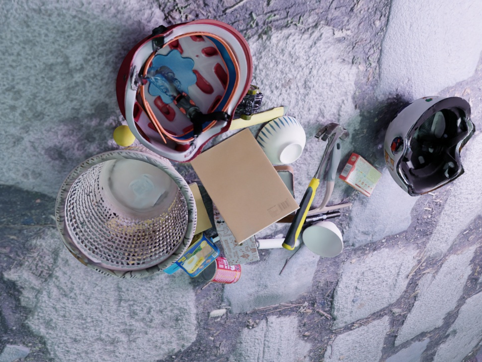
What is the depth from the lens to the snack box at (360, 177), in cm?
124.9
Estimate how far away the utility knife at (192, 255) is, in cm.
116.3
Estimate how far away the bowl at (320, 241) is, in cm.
132.0
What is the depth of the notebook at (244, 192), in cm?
97.0
